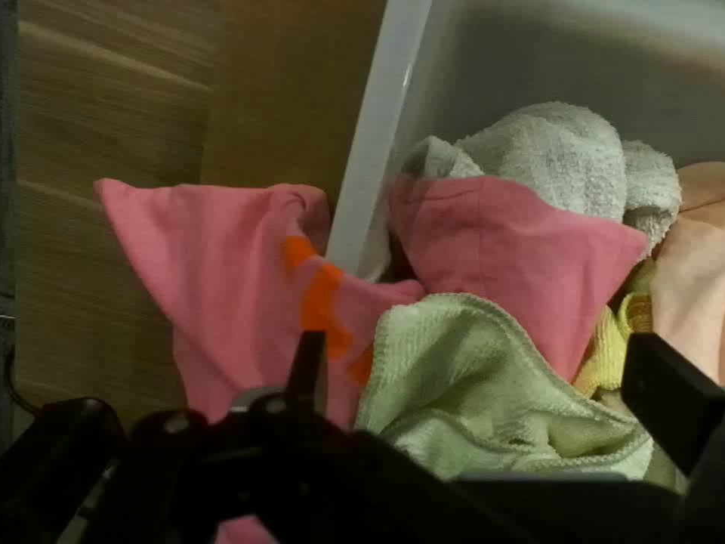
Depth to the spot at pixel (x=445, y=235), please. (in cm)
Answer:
About 22.4 centimetres from the camera.
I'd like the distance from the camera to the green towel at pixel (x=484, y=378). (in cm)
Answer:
Estimated at 23.8 centimetres.
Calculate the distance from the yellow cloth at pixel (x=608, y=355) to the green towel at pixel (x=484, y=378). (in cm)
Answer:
That's roughly 5.7 centimetres.
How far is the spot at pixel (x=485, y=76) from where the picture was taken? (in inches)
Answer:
It's about 10.5 inches away.
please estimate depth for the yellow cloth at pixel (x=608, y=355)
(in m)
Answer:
That's 0.242 metres.
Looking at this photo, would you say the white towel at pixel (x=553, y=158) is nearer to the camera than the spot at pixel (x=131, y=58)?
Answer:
Yep.
